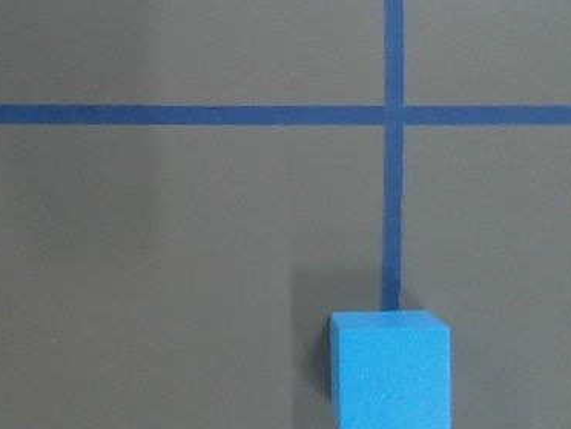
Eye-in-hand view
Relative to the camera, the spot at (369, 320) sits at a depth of 350 millimeters.
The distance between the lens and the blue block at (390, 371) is 328 millimeters.
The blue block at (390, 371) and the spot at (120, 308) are 143 millimeters apart.
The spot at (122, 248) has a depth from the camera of 370 millimeters.
